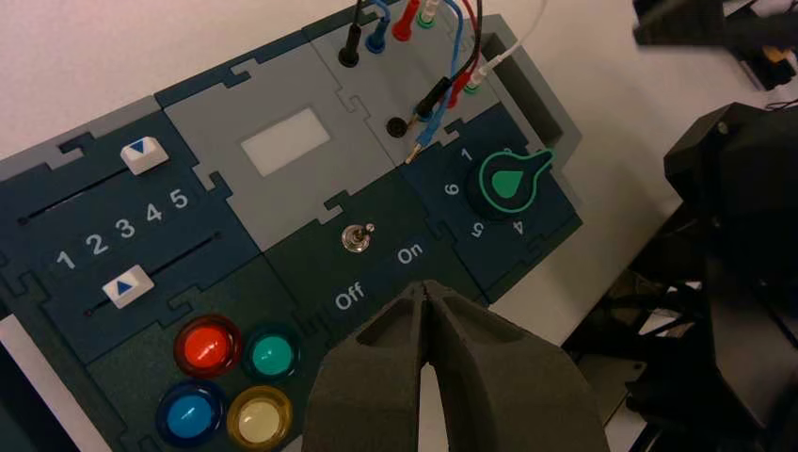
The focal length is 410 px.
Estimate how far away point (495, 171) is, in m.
0.26
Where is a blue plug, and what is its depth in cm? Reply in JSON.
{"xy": [375, 41], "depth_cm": 27.0}
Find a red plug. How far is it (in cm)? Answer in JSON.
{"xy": [403, 27], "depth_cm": 27.5}
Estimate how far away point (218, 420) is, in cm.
20.5
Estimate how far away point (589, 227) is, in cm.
40.5
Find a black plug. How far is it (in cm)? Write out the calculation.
Pixel: (347, 56)
Edges: (347, 67), (352, 24)
Apparent span = sqrt((352 - 347)**2 + (67 - 24)**2) = 43 px
Real span ~ 2.6 cm
Depth = focal length * real span / apparent span = 410 * 2.6 / 43 = 24.8 cm
